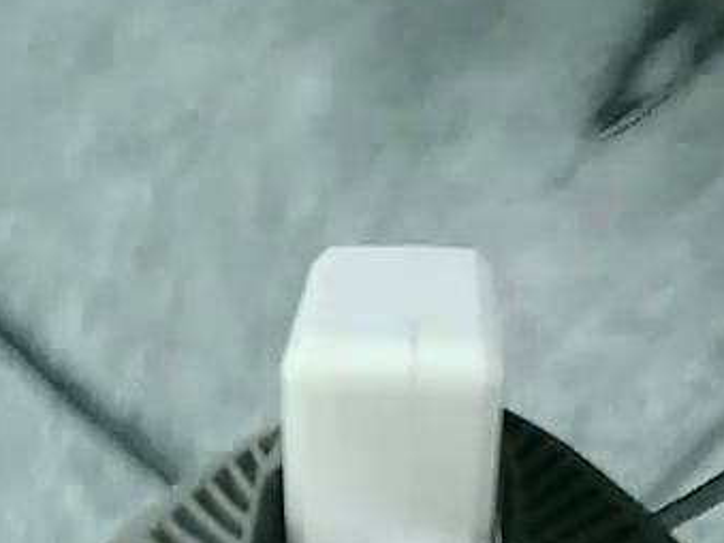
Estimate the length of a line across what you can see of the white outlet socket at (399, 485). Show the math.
True span: about 2.3 cm
Edges: (285, 485), (494, 485)
Apparent span = 494 - 285 = 209 px
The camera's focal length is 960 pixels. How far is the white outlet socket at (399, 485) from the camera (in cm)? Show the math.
Distance = focal length * true span / apparent span = 960 * 2.3 / 209 = 10.6 cm
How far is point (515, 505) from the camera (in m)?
0.105
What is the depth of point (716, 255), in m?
0.205
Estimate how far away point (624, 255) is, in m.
0.207
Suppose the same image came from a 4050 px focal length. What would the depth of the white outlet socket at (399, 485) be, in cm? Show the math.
Distance = focal length * true span / apparent span = 4050 * 2.3 / 209 = 44.6 cm
